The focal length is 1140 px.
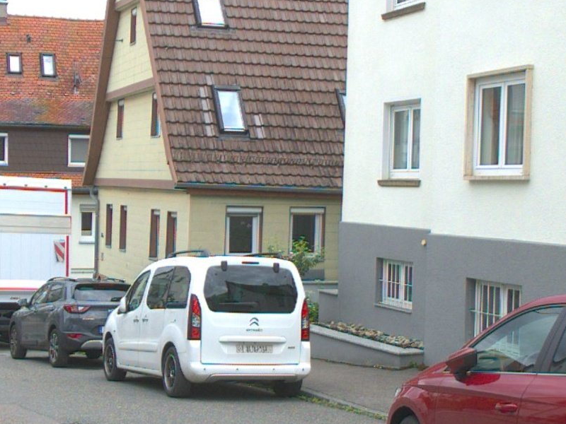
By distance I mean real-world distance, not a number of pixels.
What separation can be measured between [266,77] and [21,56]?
23.5 meters

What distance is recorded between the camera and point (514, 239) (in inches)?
611

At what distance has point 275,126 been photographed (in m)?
26.4

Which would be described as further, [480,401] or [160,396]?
[160,396]

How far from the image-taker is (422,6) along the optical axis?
20.2 meters

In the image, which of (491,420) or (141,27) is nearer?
(491,420)

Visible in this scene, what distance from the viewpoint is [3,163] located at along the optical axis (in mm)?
44209

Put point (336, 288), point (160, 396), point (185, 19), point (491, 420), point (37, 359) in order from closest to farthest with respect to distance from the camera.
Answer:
point (491, 420) → point (160, 396) → point (37, 359) → point (336, 288) → point (185, 19)

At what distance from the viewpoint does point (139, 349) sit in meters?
15.7

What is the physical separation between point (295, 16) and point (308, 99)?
7.85ft

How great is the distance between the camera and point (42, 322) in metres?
20.5

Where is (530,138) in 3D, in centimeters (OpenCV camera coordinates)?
(319, -89, 1509)

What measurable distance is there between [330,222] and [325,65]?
409 cm

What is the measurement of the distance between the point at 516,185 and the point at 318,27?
1375cm

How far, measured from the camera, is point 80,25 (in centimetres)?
4992

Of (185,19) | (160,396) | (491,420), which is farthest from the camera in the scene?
(185,19)

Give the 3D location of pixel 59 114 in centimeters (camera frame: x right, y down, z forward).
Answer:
(-905, -379, 4583)

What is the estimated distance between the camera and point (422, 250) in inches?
774

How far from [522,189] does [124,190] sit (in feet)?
56.7

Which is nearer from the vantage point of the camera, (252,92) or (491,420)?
(491,420)

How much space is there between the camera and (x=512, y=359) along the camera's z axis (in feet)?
21.8

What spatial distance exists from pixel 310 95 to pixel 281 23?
6.97ft

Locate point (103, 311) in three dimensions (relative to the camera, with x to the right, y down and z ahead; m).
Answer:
(-3.08, 1.62, 19.37)
